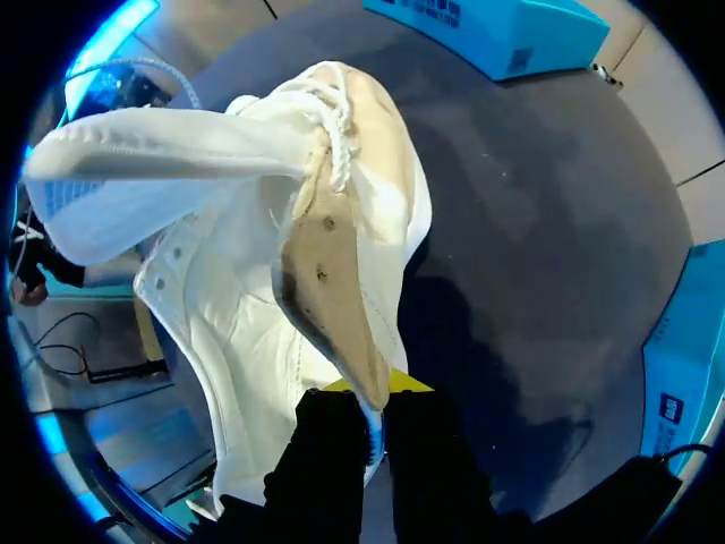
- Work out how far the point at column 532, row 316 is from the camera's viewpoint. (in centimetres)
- 19.2 cm
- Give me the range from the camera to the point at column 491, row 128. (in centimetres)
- 20.3 cm
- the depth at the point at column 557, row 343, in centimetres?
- 18.5 cm
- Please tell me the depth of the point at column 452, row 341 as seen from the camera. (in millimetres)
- 203 mm
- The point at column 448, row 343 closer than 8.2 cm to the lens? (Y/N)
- N
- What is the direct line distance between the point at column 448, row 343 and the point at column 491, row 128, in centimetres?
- 23.3 cm
